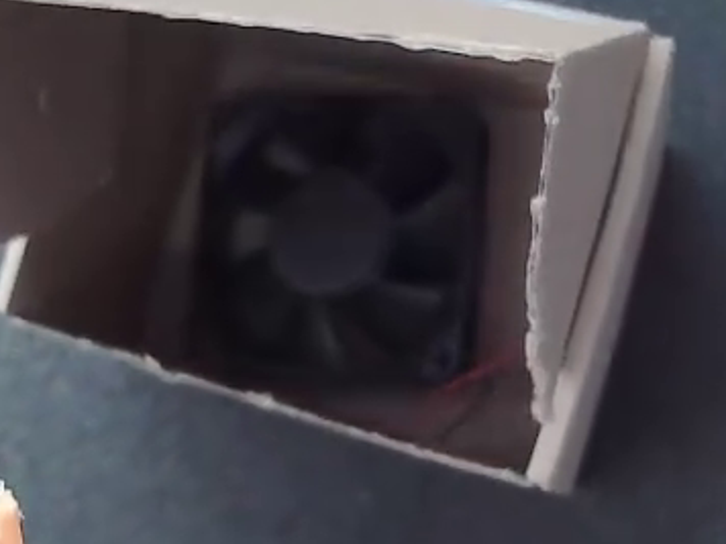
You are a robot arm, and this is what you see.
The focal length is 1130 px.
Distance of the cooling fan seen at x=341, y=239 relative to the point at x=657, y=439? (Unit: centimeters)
Roughly 12.4 cm.
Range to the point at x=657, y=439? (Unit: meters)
About 0.356 m.
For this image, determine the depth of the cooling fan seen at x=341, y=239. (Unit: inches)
Roughly 14.9 in from the viewpoint.
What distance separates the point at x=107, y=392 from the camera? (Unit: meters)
It's about 0.408 m away.
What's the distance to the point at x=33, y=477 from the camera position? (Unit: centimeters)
About 40.9 cm.
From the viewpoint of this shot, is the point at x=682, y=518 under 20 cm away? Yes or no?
No.
